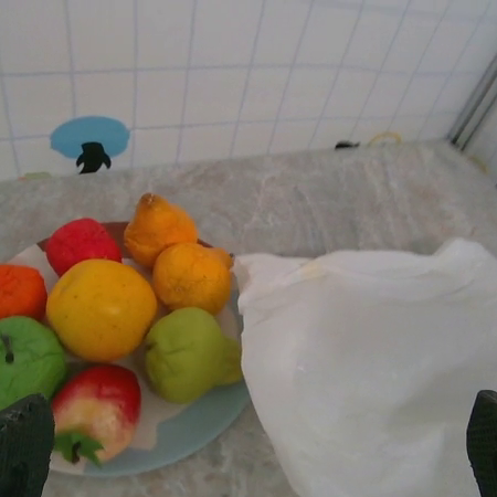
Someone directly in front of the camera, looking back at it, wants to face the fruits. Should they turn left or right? right
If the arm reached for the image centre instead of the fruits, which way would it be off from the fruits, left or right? right
